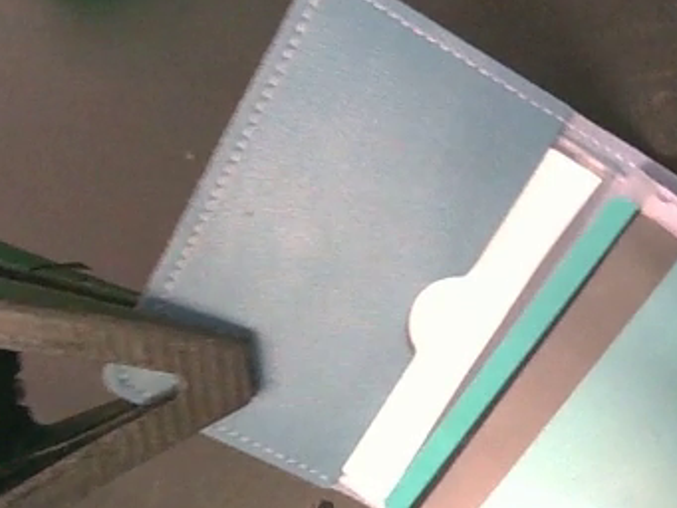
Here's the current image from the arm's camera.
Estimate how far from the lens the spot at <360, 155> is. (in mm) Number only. 163
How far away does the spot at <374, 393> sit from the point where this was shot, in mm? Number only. 174
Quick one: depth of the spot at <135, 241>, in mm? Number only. 265
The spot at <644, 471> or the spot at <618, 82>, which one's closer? spot at <644, 471>
